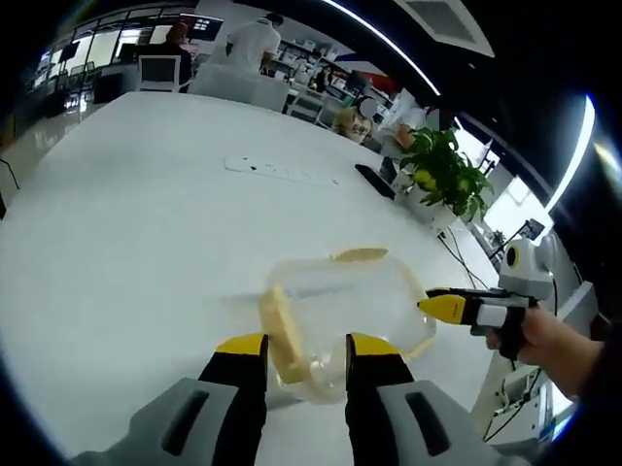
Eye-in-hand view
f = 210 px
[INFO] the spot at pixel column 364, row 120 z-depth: 205.2 cm
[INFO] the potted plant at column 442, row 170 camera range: 50.7 cm
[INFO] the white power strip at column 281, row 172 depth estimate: 39.3 cm
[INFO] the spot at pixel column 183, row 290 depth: 16.1 cm
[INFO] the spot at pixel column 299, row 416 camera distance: 12.9 cm
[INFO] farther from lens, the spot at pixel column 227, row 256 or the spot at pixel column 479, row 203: the spot at pixel column 479, row 203
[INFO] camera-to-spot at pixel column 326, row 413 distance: 13.9 cm
